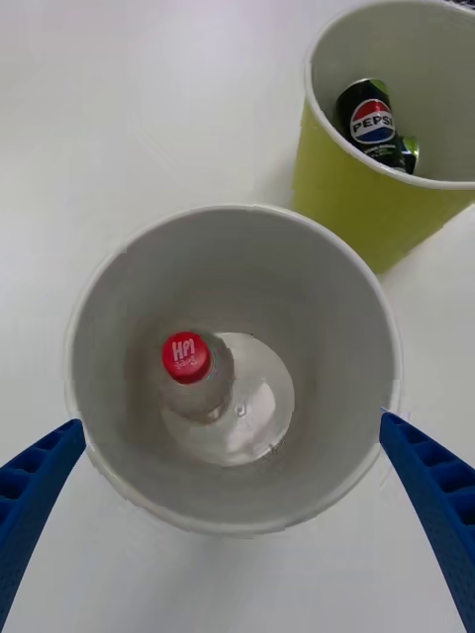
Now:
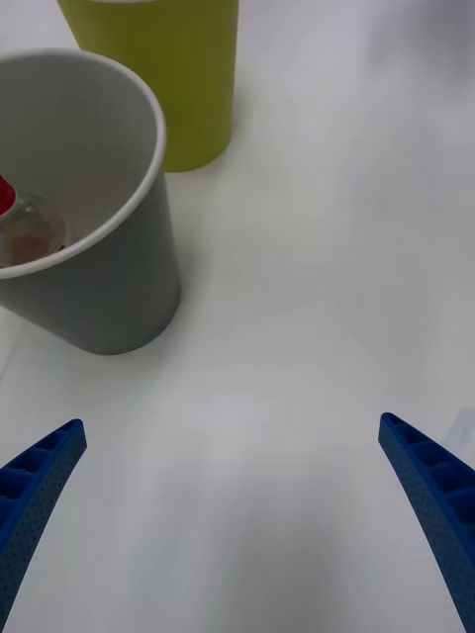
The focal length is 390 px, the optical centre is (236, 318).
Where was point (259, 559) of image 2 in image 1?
out of view
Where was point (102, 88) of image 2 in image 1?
[332, 270]
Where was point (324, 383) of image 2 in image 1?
[401, 589]
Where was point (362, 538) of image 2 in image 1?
out of view
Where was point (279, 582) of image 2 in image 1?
out of view
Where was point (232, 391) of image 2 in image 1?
[307, 556]
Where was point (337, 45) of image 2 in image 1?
out of view
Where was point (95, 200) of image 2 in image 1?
[250, 313]
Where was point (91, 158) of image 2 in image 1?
[271, 291]
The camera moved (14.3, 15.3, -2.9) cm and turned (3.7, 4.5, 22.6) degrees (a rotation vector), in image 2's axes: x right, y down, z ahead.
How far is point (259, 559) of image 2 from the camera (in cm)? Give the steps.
Match in image 1: out of view, so can't triangulate
Depth by eye ≈ 36.2 cm
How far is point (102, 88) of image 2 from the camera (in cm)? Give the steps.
Match in image 1: (332, 270)
Lens distortion: small
With the camera's turn undone = (332, 270) rotated by (-3.7, -4.5, -22.6) degrees = (280, 269)
Parallax in y = 269 − 88 = 181 px
Pixels from centre = 269 − 318 = -49 px
Depth = (focal length × move down − pixels from centre × move ahead) ÷ parallax = (390 × 15.3 − (-49) × (-2.9)) ÷ 181 = (5967 − 142.1) ÷ 181 = 5824.9 ÷ 181 = 32.2 cm
